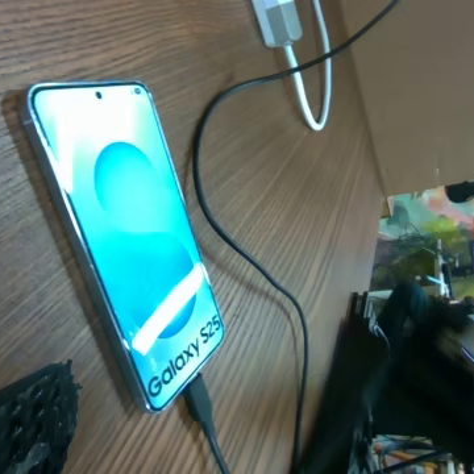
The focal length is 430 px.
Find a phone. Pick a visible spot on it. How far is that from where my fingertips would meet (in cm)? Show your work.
Where the fingertips would meet: at (279, 389), depth: about 9.5 cm
Phone: at (91, 123), depth: about 17.6 cm
Ahead = object depth - fingertip depth = 17.6 - 9.5 = 8.1 cm
Right of the fingertips: about -7.9 cm
Down from the fingertips: about -8.2 cm
Straight-line distance = sqrt(ahead^2 + right^2 + down^2) = sqrt(8.1^2 + (-7.9)^2 + (-8.2)^2) = 14.0 cm
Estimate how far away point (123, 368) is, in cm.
18.2
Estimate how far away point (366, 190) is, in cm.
72.3
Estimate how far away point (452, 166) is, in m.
0.831
